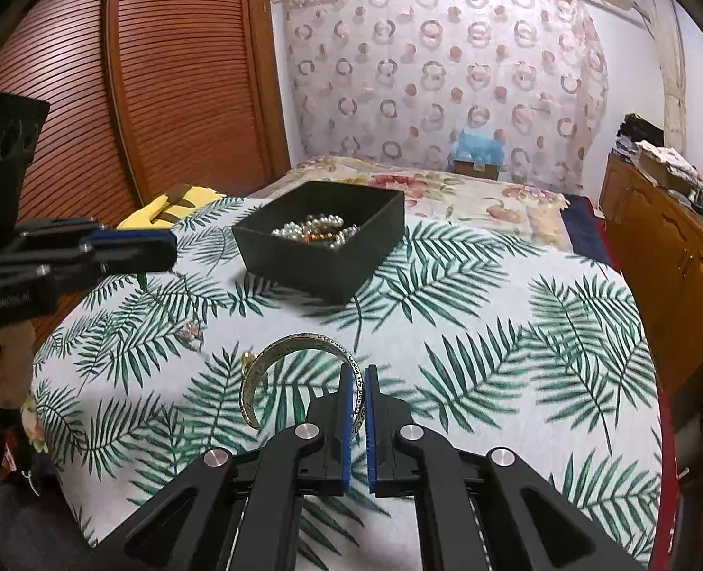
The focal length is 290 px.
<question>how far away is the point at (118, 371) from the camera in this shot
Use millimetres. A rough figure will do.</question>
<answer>205 millimeters</answer>
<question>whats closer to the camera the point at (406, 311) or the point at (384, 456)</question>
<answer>the point at (384, 456)</answer>
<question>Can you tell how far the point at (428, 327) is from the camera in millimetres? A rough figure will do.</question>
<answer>219 millimeters</answer>
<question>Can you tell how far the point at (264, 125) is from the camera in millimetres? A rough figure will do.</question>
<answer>1252 millimeters</answer>
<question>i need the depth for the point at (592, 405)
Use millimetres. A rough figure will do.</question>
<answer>140 millimeters</answer>
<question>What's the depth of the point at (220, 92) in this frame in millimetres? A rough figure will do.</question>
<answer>942 millimeters</answer>
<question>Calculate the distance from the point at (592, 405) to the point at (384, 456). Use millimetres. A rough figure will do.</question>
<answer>180 millimeters</answer>
